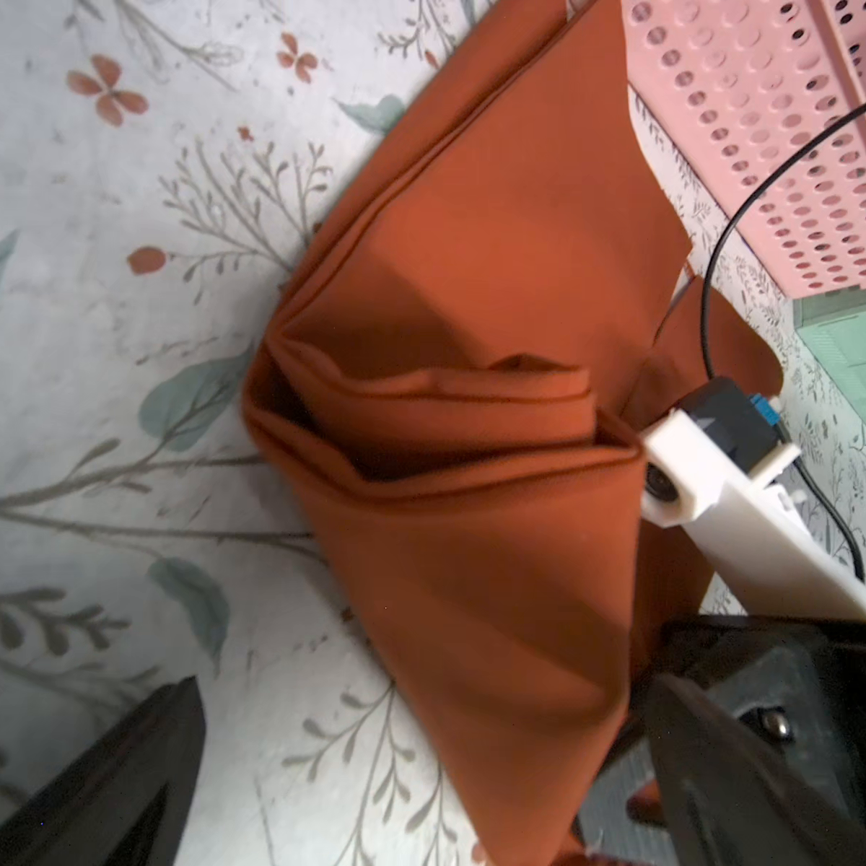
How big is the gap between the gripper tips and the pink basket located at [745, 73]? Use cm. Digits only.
31.8

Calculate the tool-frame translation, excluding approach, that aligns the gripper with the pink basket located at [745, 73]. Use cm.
16.8 to the right, 12.9 up

